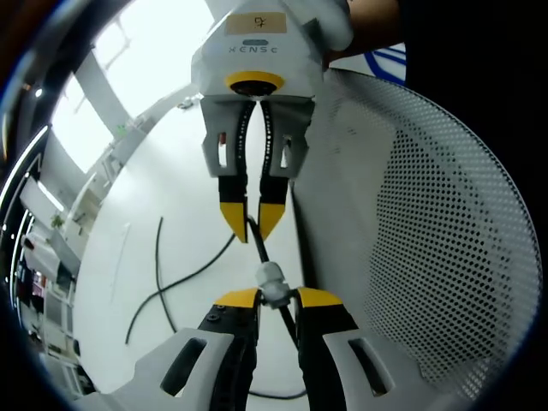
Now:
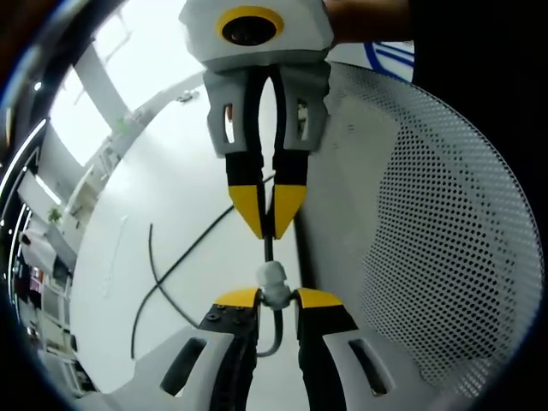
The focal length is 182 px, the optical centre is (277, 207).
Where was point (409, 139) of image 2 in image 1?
[404, 142]
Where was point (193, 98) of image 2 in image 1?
[193, 104]
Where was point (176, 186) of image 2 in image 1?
[179, 193]
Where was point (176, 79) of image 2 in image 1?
[177, 85]
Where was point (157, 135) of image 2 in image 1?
[159, 142]
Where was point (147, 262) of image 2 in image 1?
[152, 268]
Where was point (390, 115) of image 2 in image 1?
[386, 119]
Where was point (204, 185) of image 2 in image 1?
[206, 192]
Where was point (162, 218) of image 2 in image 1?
[165, 225]
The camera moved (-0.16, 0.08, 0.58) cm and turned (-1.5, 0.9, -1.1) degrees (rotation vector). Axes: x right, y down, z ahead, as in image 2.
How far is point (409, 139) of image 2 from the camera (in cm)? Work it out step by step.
Match in image 1: (404, 142)
Lens distortion: too large to triangulate
Depth ~ 10.5 cm
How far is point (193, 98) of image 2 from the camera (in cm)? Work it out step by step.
Match in image 1: (193, 104)
Lens distortion: too large to triangulate
Depth ~ 112.2 cm
